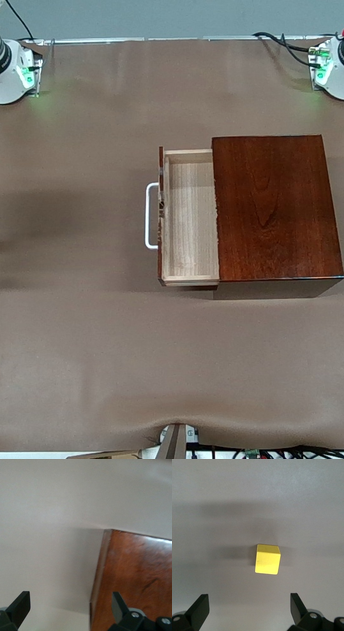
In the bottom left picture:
closest to cam between the reddish box @ x=142, y=580 and the spot at pixel x=84, y=490? Reply in plain English.
=> Measured from the camera, the closer of the reddish box @ x=142, y=580 and the spot at pixel x=84, y=490 is the reddish box @ x=142, y=580.
what depth is the spot at pixel x=86, y=612 at
Reply in plain English.
=> The spot at pixel x=86, y=612 appears at a camera distance of 0.650 metres.
What depth does the camera see the spot at pixel x=135, y=579 at? Reply in plain English.
=> The range from the camera to the spot at pixel x=135, y=579 is 0.409 metres.
From where this photo was taken, how far away is the spot at pixel x=46, y=588? Reply in plain English.
=> The spot at pixel x=46, y=588 is at a depth of 0.645 metres.
Let me check the distance from the spot at pixel x=40, y=498 to the reddish box @ x=142, y=580. Reply in plain English.
=> Straight-line distance, the spot at pixel x=40, y=498 to the reddish box @ x=142, y=580: 0.519 metres.
The spot at pixel x=32, y=539 is how far from the camera? Reply in plain English.
=> The spot at pixel x=32, y=539 sits 0.624 metres from the camera.
need distance the spot at pixel x=46, y=588 to the spot at pixel x=84, y=490
Reply in plain English.
=> The real-world distance between the spot at pixel x=46, y=588 and the spot at pixel x=84, y=490 is approximately 0.476 metres.
How far into the scene is the spot at pixel x=40, y=498, counting from the camera? Reply in plain English.
=> The depth of the spot at pixel x=40, y=498 is 0.604 metres.
